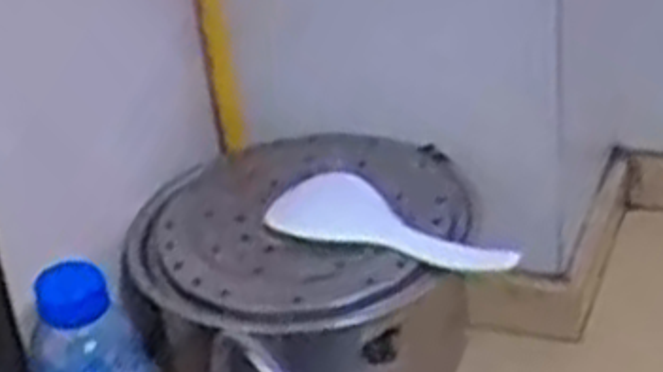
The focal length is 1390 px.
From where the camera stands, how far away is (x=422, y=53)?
0.922 meters

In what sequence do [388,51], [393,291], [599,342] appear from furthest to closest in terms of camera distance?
[599,342]
[388,51]
[393,291]

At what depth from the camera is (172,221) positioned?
943 mm

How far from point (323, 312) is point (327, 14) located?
0.221m

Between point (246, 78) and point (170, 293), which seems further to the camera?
point (246, 78)

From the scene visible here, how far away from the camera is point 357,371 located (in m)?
0.919

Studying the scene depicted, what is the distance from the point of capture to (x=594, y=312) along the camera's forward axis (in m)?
1.074

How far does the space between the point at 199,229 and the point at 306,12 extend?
0.167m

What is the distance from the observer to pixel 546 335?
3.405 feet

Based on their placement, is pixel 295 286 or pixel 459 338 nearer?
pixel 295 286

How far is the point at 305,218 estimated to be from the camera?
2.994 ft

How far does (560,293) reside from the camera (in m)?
1.025

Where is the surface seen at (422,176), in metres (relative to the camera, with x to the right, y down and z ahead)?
(0.066, -0.007, 1.011)

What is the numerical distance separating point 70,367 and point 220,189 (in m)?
0.219

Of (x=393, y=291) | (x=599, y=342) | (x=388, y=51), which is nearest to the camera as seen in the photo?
(x=393, y=291)

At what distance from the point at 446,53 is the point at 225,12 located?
0.628 feet

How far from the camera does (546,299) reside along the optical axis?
1028 millimetres

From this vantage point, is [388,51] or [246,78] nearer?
[388,51]

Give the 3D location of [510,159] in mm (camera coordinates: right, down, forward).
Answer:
(131, -19, 1017)

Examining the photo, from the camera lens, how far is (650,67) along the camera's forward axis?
32.82 inches

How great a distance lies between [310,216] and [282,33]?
15.3 cm

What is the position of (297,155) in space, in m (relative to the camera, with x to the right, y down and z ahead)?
(-0.024, -0.021, 0.988)

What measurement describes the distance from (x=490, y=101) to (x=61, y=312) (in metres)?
0.328
